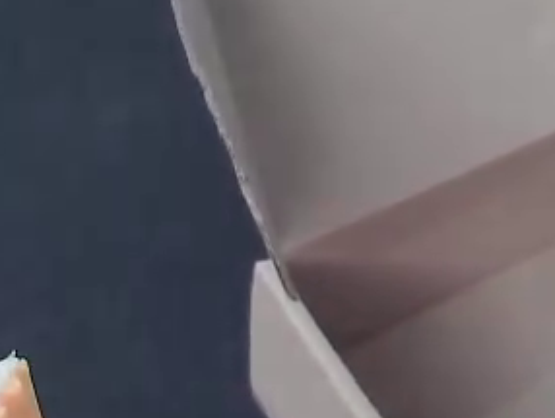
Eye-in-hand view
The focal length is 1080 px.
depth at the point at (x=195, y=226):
44.5 centimetres
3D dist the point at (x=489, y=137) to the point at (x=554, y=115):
2.8 centimetres
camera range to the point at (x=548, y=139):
36.6 centimetres
